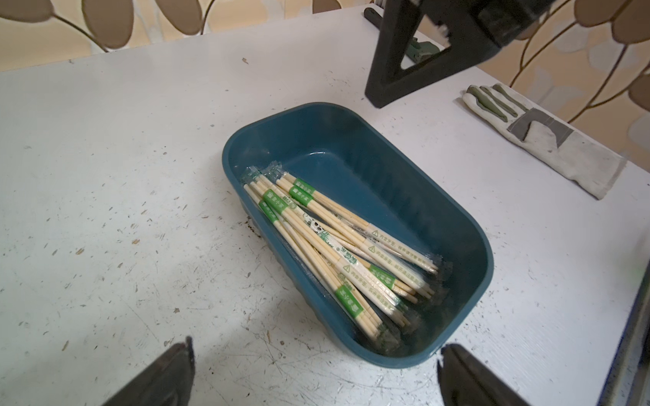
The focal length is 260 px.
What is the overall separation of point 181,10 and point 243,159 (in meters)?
0.382

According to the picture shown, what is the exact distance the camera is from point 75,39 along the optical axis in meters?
0.399

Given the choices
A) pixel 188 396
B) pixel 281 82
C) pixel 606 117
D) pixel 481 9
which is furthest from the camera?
pixel 606 117

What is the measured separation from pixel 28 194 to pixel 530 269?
0.544m

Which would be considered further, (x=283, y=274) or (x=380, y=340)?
(x=283, y=274)

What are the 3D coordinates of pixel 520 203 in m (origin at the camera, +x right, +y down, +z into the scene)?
(0.265, 0.001, 0.358)

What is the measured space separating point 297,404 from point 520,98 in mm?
606

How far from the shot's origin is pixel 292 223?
0.272 m

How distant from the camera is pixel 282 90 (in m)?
0.423

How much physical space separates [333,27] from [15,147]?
0.582 metres

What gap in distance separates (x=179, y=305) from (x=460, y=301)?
0.236 m

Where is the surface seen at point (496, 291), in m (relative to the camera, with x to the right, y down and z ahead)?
(0.181, 0.088, 0.275)

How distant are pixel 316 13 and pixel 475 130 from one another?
1.511 feet

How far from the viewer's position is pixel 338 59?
515 mm

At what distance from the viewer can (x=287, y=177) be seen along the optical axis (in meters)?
0.313

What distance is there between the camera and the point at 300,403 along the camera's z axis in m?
0.192

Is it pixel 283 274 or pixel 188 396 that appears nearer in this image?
pixel 188 396

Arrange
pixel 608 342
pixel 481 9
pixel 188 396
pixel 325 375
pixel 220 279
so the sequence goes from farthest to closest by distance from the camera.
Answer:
pixel 608 342, pixel 220 279, pixel 325 375, pixel 481 9, pixel 188 396

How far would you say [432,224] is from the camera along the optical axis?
0.277 metres

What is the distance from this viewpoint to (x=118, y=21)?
1.388 feet

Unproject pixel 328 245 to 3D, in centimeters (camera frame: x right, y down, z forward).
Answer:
(0.4, 4.1, 26.4)

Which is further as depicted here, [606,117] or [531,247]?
[606,117]

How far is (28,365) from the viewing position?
0.178 m
